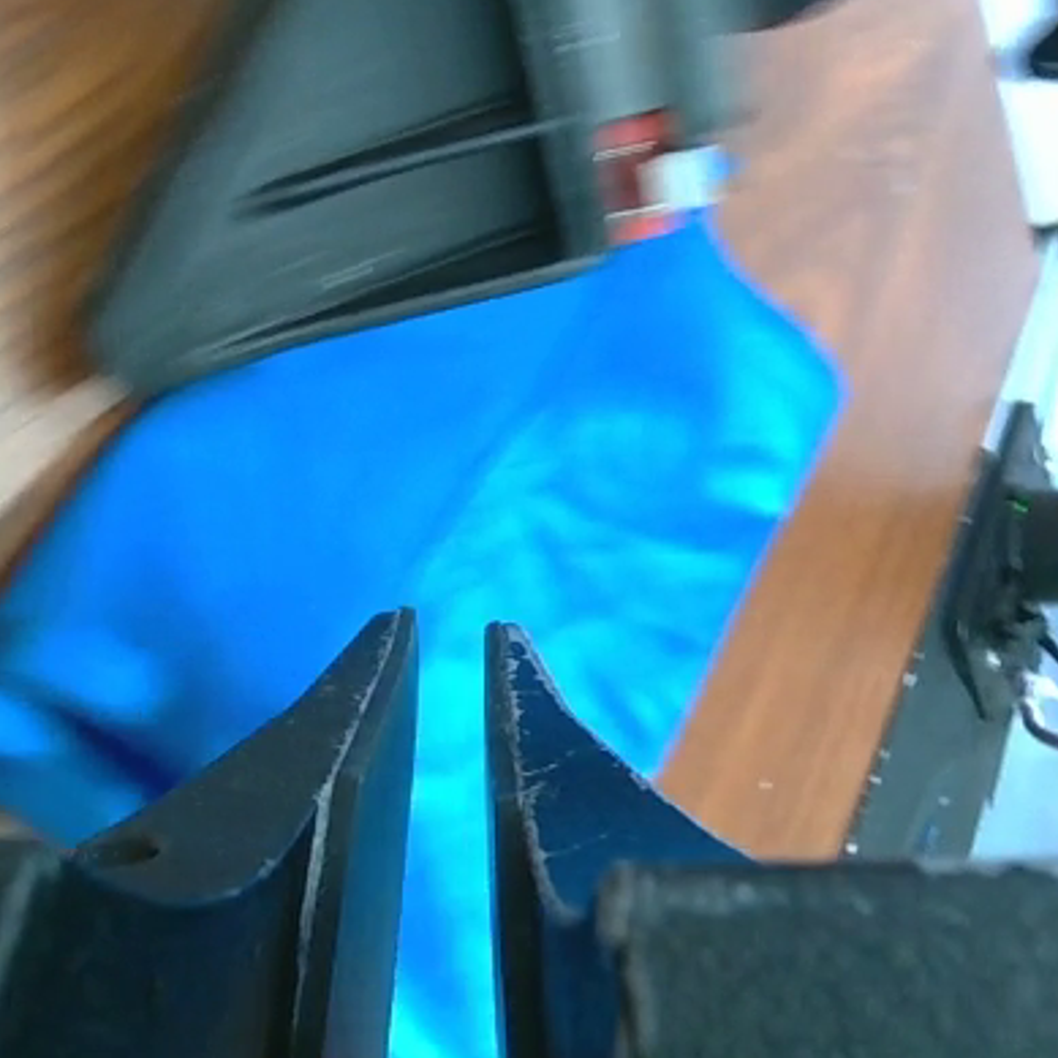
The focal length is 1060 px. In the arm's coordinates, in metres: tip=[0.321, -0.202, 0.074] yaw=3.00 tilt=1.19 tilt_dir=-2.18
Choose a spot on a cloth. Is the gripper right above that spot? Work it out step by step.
Cloth: at (572, 458)
Spot straight below the gripper: (204, 632)
Error right in the image ≈ 0.108 m
Error up in the image ≈ 0.043 m
Image right, in the arm's axes = (cos(yaw), sin(yaw)) = (cos(3.00), sin(3.00)) = (-0.990, 0.141)
Image up, in the arm's axes = (-sin(yaw), cos(yaw)) = (-0.141, -0.990)
Move = error right × image right + error up × image up = 0.108 × (-0.990, 0.141) + 0.043 × (-0.141, -0.990) = (-0.113, -0.027) m
Goal = tip + move = (0.321, -0.202) + (-0.113, -0.027) = (0.208, -0.229) m
Distance to move = √((-0.113)² + (-0.027)²) = 0.116 m
Lined up (within 0.02 m)? 0.116 ≥ 0.02, so no
